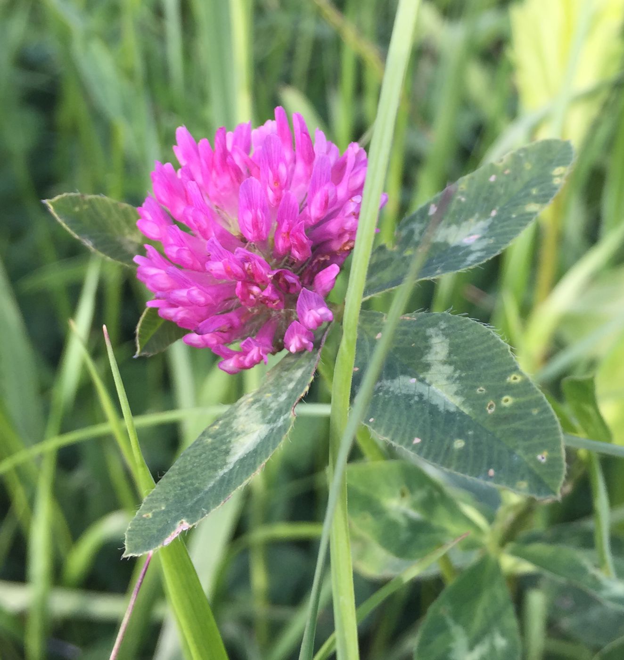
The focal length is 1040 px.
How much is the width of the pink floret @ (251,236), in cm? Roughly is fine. about 3 cm
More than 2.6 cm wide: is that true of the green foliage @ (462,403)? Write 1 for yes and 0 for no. 0
